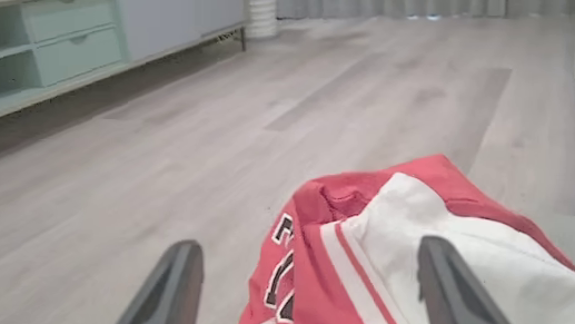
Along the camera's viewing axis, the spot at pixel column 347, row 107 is 2.02 m out.
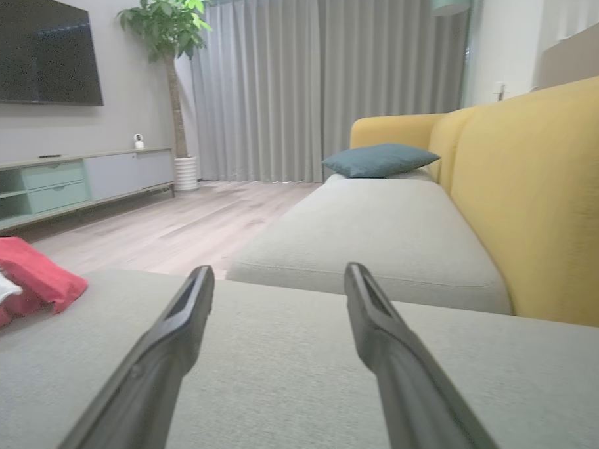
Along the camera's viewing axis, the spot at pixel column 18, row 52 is 2.01 m out.
